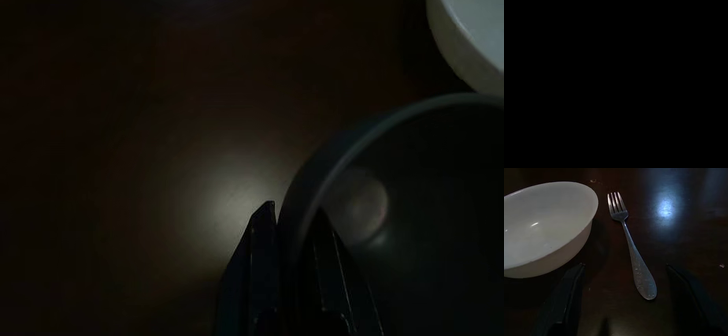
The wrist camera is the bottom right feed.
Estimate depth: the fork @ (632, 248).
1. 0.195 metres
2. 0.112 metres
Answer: 1
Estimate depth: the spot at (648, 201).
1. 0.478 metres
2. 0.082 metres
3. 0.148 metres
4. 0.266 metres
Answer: 4
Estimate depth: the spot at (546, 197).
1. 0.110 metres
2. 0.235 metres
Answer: 2
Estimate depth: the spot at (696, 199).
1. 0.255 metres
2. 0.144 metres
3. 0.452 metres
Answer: 1
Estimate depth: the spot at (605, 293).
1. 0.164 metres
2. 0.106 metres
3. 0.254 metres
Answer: 1
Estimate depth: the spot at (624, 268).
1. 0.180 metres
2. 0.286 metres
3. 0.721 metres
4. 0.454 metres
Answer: 1
